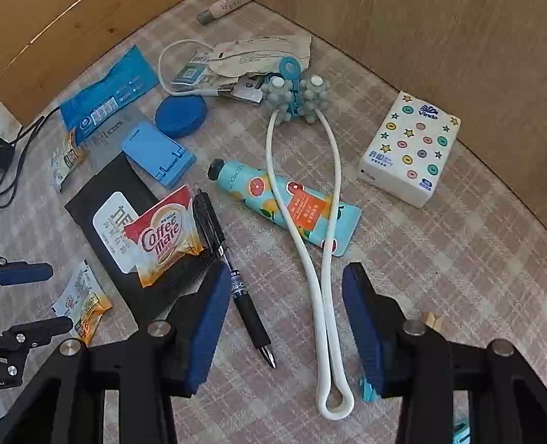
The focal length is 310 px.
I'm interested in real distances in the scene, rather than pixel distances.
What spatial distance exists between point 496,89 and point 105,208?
317 millimetres

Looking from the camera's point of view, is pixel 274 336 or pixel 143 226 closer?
pixel 274 336

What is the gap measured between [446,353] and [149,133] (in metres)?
0.277

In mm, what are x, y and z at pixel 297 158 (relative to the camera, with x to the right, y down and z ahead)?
(18, -48, 236)

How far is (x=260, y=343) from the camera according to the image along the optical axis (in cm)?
19.1

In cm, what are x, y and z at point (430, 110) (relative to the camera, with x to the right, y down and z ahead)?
(11.4, -7.9, 19.7)

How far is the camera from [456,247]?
192mm

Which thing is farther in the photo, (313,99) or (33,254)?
(33,254)

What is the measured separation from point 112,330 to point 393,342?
22.8cm

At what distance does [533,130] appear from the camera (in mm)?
147

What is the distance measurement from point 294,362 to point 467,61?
0.234 metres

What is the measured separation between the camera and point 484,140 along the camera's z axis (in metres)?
0.189

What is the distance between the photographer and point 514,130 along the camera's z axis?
160 mm

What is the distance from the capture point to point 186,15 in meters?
0.332

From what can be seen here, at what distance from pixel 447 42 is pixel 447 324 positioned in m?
0.193

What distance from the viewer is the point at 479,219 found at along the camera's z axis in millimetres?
193

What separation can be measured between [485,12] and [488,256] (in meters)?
0.166

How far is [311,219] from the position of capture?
0.213m

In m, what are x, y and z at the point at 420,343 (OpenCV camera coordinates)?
(0.037, 0.032, 0.069)

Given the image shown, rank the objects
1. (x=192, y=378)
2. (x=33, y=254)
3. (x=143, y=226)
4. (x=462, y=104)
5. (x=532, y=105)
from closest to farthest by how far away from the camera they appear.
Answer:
(x=192, y=378) → (x=532, y=105) → (x=462, y=104) → (x=143, y=226) → (x=33, y=254)

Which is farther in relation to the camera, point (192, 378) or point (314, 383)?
point (314, 383)

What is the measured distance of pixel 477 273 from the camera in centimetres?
18.3

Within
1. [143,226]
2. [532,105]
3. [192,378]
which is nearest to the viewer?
[192,378]
